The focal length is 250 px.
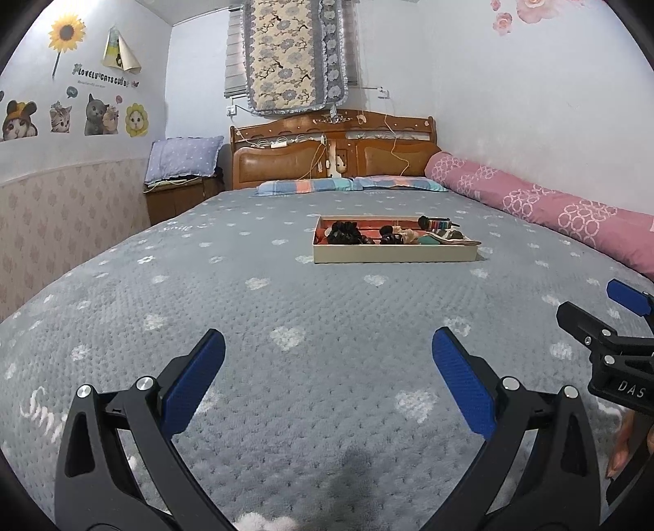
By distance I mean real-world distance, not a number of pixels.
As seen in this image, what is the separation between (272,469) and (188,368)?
11.1 centimetres

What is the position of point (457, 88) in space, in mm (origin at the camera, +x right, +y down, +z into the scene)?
(1003, -1324, 1416)

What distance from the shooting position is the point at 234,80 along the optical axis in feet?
5.594

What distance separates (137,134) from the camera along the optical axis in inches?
56.77

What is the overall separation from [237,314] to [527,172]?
1453 mm

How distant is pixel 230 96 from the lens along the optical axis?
1782 millimetres

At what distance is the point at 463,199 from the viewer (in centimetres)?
129.9

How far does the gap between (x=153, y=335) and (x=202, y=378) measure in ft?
0.788

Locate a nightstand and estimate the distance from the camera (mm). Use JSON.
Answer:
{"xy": [180, 196], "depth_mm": 1688}

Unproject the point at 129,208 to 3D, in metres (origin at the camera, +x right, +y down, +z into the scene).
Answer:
(-1.507, -0.393, 1.463)

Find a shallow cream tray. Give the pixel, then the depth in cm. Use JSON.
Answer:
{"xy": [393, 254], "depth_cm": 45.1}

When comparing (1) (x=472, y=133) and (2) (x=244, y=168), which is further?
(2) (x=244, y=168)

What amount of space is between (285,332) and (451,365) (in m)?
0.216

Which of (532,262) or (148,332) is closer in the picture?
(148,332)

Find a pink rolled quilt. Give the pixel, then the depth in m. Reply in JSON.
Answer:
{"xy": [531, 200], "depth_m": 0.787}

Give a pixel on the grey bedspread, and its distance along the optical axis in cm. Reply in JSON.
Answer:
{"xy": [245, 311], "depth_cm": 31.8}

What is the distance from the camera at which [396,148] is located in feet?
6.189

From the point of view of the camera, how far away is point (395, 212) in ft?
3.013

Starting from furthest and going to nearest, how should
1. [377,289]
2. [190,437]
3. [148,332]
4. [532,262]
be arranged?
1. [532,262]
2. [377,289]
3. [148,332]
4. [190,437]

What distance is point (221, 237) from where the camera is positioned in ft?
2.146

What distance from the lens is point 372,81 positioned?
1790 millimetres
